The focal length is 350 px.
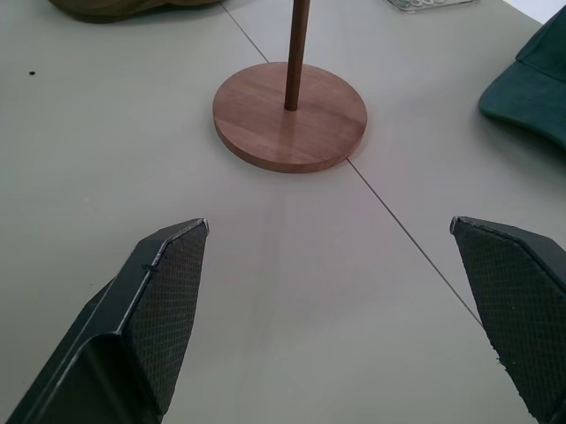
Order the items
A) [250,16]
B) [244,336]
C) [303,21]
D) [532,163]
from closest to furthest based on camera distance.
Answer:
[244,336], [303,21], [532,163], [250,16]

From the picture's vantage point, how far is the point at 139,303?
0.201ft

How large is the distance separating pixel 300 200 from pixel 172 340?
206 millimetres

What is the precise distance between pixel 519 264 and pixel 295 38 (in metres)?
0.243

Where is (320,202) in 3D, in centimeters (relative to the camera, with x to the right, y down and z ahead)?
(3.1, -0.7, 27.2)

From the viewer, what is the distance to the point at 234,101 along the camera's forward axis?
317mm

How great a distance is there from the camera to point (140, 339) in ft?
0.199

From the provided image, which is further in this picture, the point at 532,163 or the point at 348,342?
the point at 532,163

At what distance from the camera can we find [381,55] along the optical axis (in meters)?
0.397

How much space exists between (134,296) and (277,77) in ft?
1.035

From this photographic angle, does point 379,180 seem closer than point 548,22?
Yes

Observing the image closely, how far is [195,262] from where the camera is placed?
3.57 inches

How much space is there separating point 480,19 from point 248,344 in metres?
0.513

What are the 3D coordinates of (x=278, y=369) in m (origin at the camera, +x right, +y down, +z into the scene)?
(-0.001, 0.089, 0.197)

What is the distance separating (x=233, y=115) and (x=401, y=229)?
0.557ft

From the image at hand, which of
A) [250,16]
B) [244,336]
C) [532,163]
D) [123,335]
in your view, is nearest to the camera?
[123,335]

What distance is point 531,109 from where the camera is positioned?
315 millimetres

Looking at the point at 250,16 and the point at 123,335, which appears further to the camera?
the point at 250,16

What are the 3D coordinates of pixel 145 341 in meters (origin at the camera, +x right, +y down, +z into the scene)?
(-0.024, 0.023, 0.062)

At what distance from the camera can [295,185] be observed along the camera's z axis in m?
0.280

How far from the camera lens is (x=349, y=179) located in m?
0.288

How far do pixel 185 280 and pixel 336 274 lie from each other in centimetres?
16.9

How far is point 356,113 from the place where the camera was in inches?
12.68
